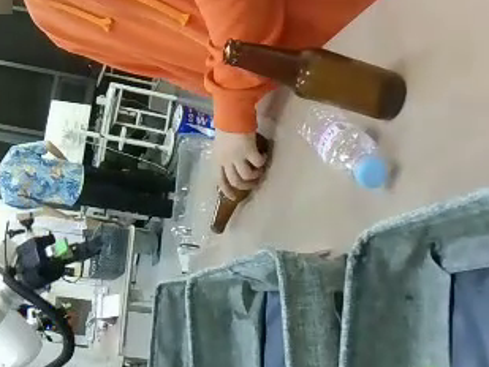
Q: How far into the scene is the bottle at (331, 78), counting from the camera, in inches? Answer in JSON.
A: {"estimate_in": 21.4}
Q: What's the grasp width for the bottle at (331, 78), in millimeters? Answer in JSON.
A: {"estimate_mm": 51}
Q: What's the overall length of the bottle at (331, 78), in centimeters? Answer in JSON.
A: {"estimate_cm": 19.1}
